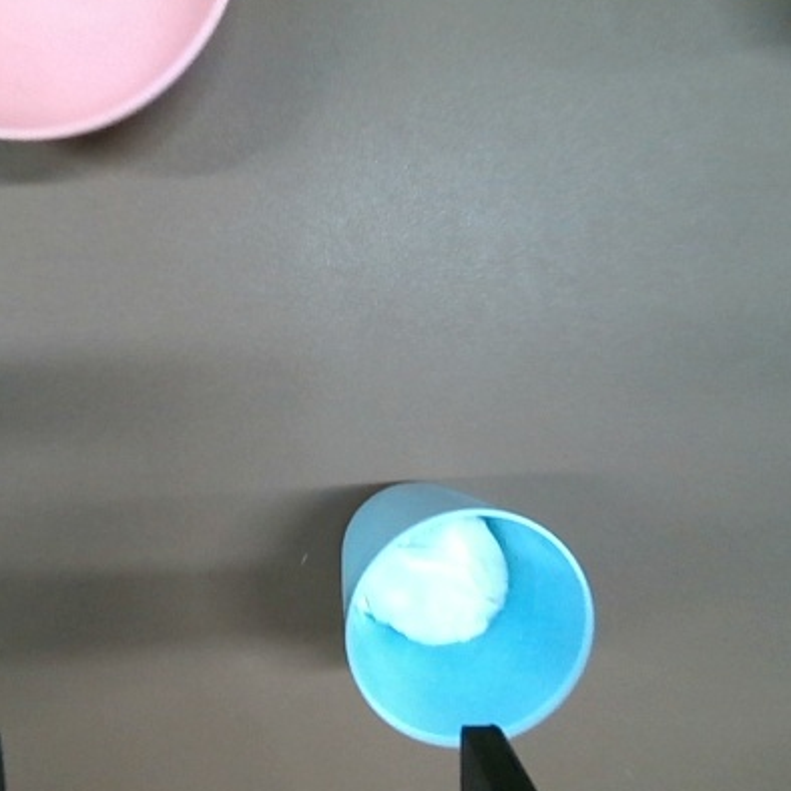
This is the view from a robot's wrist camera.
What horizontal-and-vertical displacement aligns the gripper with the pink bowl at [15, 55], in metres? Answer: 0.077m left and 0.180m up to line up with the pink bowl.
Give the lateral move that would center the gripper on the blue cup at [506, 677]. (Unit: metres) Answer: Looks like 0.086m right.
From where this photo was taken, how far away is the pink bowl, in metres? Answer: The camera is 0.254m from the pink bowl.
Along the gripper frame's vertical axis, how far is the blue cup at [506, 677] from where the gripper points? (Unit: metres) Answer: The up/down move of the end effector in its own frame that lines it up with the blue cup at [506, 677] is 0.027m down.
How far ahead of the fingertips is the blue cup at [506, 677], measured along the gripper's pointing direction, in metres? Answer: Approximately 0.095m.
